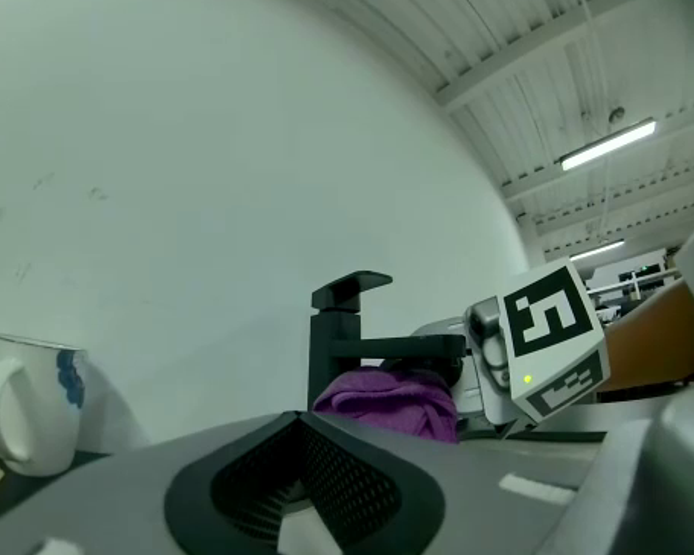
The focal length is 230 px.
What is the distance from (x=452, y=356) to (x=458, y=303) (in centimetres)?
53.7

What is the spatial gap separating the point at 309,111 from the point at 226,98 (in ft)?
0.59

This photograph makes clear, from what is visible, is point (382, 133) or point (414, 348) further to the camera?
point (382, 133)

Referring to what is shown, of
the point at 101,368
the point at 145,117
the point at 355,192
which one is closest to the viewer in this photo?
the point at 101,368

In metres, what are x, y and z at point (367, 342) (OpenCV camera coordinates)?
(0.018, 0.054, 0.187)

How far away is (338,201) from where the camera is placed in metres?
0.39

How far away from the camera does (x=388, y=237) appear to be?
0.46 m

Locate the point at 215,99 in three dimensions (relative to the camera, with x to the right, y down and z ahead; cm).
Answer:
(-18.8, -28.8, 27.7)

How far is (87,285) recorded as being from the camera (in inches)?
4.97

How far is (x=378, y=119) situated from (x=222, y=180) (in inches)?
22.86

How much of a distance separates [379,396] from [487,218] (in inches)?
56.90

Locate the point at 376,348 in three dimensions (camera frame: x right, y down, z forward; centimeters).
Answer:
(2.5, 5.6, 18.0)

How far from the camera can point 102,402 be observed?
10.9 cm

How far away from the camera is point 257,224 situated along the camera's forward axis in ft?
0.89

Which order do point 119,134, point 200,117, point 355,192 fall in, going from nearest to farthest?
point 119,134, point 200,117, point 355,192

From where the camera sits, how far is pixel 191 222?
21.3 cm

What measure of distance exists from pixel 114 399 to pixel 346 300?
0.794 feet

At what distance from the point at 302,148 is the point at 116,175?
0.29 meters

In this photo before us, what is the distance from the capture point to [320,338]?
22.6 cm

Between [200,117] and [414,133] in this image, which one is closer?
[200,117]

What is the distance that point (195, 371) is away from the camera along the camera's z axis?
0.578ft

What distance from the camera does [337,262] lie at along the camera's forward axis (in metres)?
0.34

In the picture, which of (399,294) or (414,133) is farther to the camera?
(414,133)
